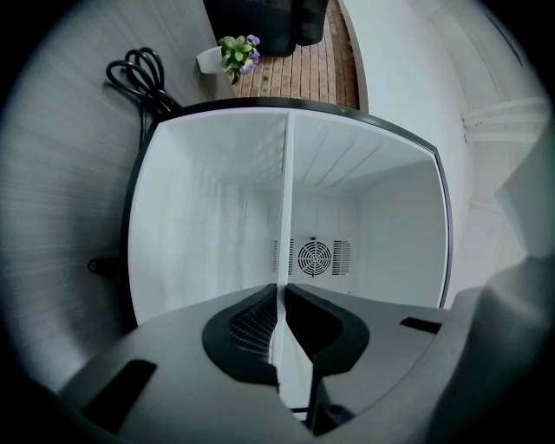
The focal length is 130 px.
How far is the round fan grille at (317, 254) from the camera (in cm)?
31.4
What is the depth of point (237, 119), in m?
0.12
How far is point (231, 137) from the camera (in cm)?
15.1
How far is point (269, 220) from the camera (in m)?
0.31
